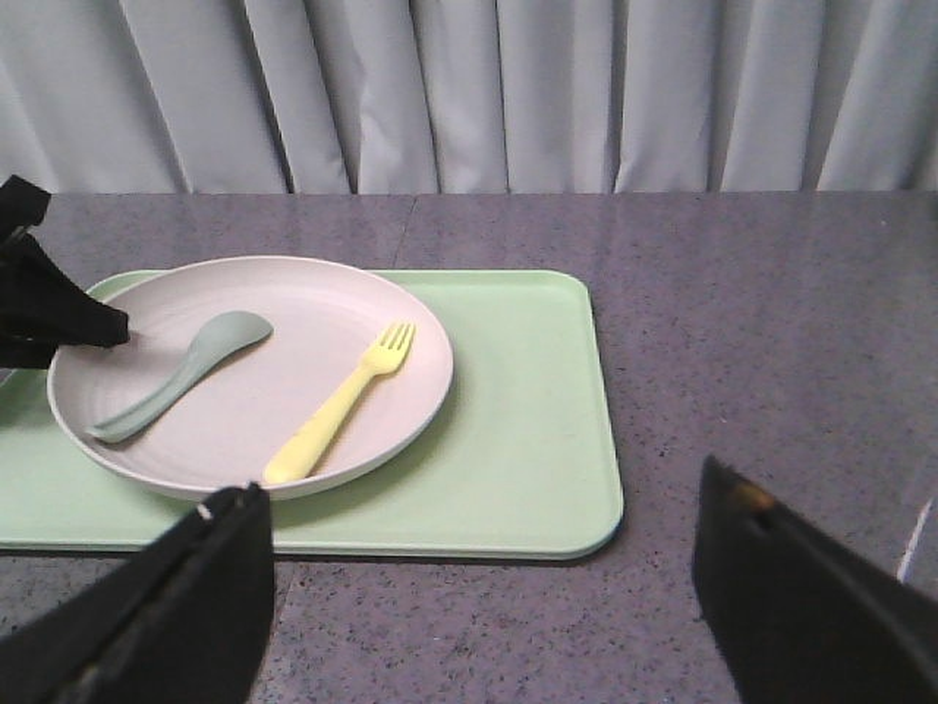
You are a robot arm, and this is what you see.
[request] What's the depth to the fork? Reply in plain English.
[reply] The image puts the fork at a depth of 39.4 cm.
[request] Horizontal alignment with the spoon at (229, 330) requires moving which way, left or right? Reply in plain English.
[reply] To grasp the spoon, the jaws have to slide left.
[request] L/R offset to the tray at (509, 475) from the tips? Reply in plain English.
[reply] Taken left-right from the claw, the tray is located 2.0 cm right.
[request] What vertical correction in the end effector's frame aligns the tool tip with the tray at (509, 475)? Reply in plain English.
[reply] The TCP, moving up or down in the gripper frame to center on the tray at (509, 475), needs to go 13.8 cm down.
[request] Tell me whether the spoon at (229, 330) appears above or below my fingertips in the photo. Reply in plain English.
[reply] The spoon at (229, 330) appears above the fingertips in the photo.
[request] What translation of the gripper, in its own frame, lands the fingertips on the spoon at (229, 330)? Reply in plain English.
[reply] The TCP reaches the spoon at (229, 330) after a tool-frame translation of 16.8 cm left, 10.1 cm down and 37.0 cm forward.
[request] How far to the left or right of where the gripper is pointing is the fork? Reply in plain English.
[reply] I need to move sideways to line up with the fork, and the move is 9.7 cm left.
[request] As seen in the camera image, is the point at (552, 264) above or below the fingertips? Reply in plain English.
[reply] In the camera image, the point at (552, 264) is above the fingertips.
